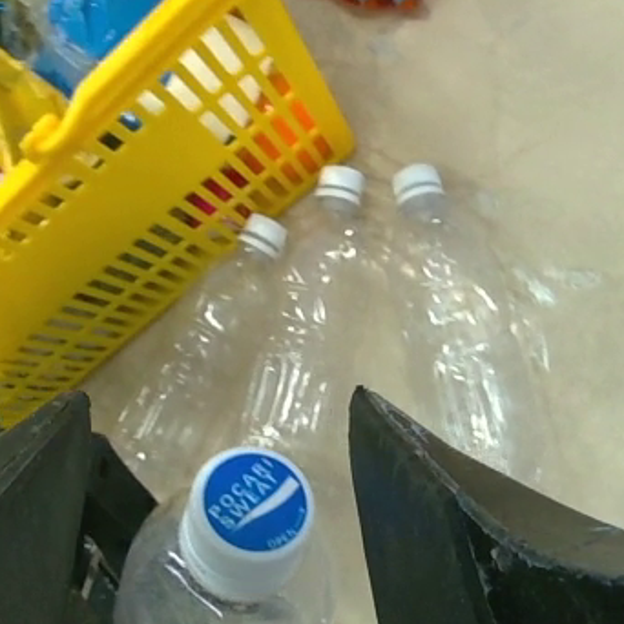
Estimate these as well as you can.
[request] How wide does the white cap seen at column 247, row 524 measure (m)? Just the number.
[reply] 0.029
[request] depth from camera for the bottle cap seen at column 416, row 181
Answer in m. Just the number.
[reply] 0.461
